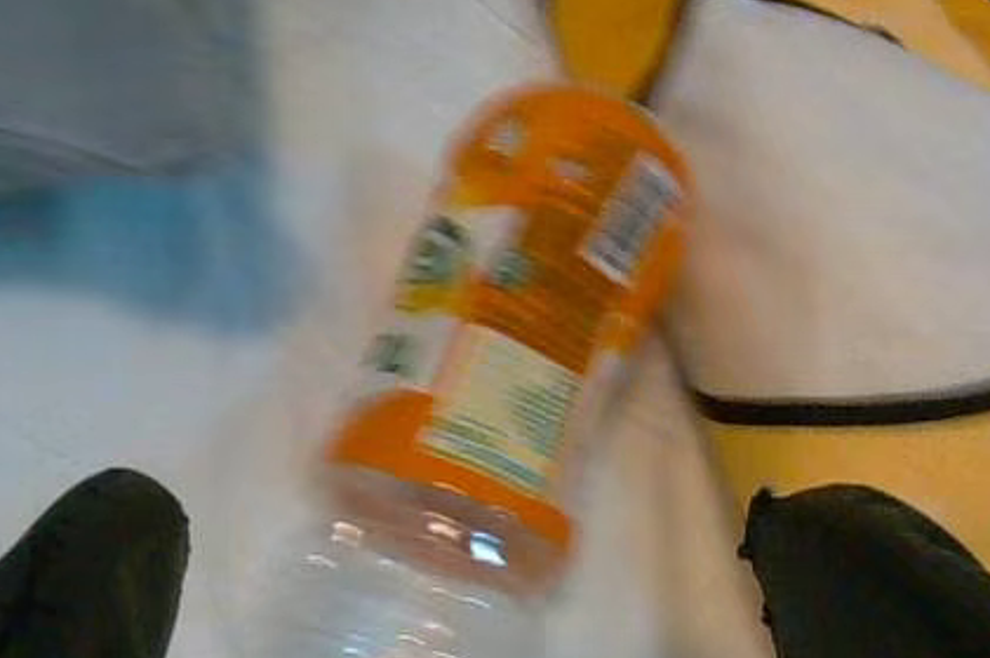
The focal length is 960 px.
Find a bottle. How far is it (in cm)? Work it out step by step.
Location: (398, 633)
Edge pixels: (323, 503), (545, 595)
Size in pixels = √((545 - 323)² + (595 - 503)²) = 240 px
True size ≈ 4.7 cm
Distance = focal length × true size / size in pixels = 960 × 4.7 / 240 = 18.8 cm
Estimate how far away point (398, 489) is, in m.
0.171
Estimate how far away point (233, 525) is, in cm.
20.2
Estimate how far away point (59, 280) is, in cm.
21.7
